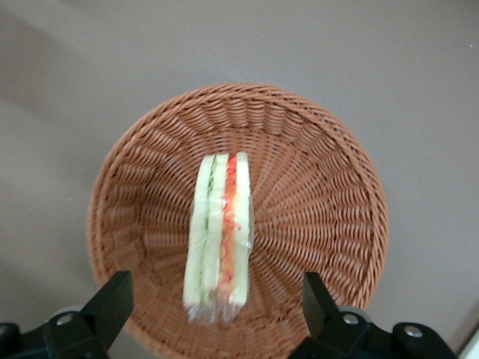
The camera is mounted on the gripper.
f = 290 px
**my fingertips and the basket at column 319, row 201: how far apart in centimetres? A rough figure will do.**
19 cm

